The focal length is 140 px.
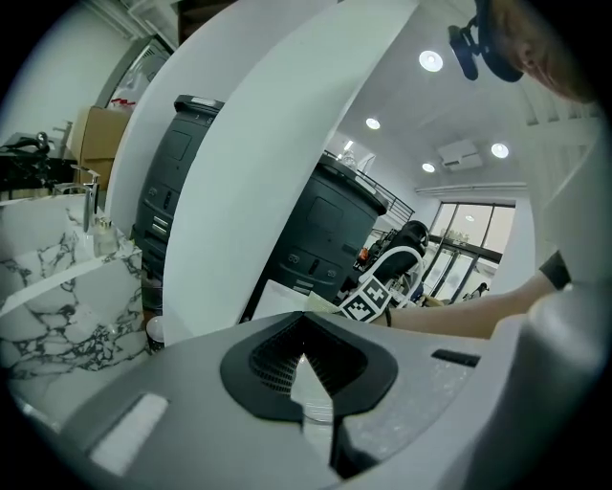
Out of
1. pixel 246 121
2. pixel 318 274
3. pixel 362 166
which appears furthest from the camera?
pixel 362 166

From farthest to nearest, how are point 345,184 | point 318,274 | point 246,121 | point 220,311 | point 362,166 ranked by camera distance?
1. point 362,166
2. point 318,274
3. point 345,184
4. point 220,311
5. point 246,121

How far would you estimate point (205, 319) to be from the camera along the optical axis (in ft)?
0.976

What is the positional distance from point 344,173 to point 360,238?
14.22 inches

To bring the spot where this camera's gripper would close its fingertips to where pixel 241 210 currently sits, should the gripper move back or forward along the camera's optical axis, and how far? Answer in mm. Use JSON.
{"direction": "forward", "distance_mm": 136}

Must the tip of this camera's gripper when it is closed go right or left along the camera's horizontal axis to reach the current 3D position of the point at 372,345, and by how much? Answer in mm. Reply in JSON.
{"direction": "right", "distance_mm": 26}

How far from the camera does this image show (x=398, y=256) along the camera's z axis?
0.997 meters

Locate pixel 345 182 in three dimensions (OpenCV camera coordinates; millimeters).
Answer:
(195, -277, 630)

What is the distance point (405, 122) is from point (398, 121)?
0.810ft

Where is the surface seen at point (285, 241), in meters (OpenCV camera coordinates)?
(-0.086, 0.000, 0.666)

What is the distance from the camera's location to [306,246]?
2.259 ft

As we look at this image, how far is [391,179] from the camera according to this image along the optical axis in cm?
516.2

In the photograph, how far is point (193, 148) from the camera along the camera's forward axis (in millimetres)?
483

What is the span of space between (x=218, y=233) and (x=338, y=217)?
0.550 meters

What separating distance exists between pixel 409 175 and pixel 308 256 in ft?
22.304

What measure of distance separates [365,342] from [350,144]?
6515mm

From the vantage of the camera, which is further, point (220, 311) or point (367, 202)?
point (367, 202)

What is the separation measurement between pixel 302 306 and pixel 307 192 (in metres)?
0.472

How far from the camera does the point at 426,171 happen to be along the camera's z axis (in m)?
4.395

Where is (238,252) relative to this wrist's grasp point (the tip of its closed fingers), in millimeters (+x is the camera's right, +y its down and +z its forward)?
(-134, -33, 153)

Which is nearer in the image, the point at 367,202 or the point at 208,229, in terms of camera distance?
the point at 208,229

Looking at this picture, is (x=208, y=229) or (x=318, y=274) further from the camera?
(x=318, y=274)

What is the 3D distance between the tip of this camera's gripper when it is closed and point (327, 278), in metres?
0.696

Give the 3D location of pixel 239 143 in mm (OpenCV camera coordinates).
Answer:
(-117, -180, 219)

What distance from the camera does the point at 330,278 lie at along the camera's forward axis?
0.783m

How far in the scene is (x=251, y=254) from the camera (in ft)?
0.866

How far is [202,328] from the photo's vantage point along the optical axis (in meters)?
0.305
